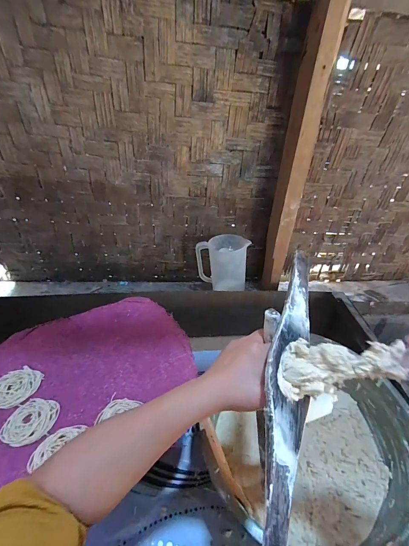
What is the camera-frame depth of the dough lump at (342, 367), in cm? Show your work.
Opposite edges: (277, 372), (403, 355)
Real size across the line of sight: about 12.7 cm
Size in the image = sqrt((403 - 277)^2 + (372 - 355)^2) = 127 px
Focal length: about 280 px
Depth = focal length * real size / size in the image = 280 * 12.7 / 127 = 28.0 cm
